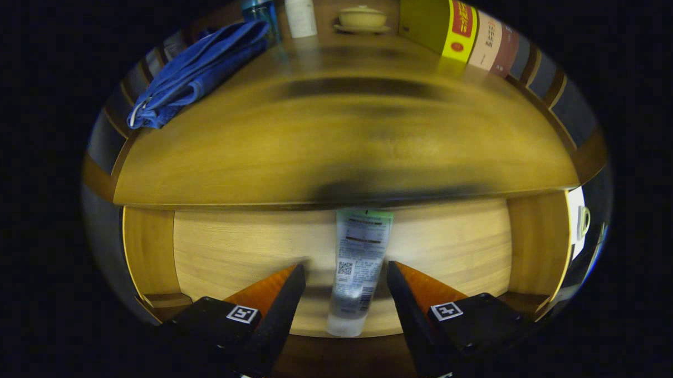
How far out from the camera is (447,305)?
5.9cm

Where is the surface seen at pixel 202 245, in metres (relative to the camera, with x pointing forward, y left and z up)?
(0.149, 0.146, -0.068)

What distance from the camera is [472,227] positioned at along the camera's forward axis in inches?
5.17

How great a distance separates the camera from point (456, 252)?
133 mm

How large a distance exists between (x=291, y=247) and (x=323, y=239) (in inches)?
1.11

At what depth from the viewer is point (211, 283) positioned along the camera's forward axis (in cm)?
14.8

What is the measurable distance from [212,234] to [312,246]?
0.345ft

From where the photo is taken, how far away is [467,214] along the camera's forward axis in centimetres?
13.2

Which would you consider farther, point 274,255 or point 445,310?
point 274,255

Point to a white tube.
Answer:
(357, 267)

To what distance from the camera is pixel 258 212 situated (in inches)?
5.58

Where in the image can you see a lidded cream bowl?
(363, 17)

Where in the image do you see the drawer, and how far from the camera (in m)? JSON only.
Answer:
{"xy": [219, 251], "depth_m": 0.147}

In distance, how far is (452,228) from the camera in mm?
133

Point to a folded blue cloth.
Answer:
(199, 69)

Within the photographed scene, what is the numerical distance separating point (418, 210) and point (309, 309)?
5.85 inches

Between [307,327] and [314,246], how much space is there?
11.8 centimetres

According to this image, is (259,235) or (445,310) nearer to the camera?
(445,310)

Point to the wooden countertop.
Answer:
[341,139]

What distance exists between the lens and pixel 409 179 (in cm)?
12.3

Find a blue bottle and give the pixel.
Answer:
(260, 12)

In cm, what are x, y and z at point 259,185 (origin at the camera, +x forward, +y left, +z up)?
(13.2, 6.0, 0.4)
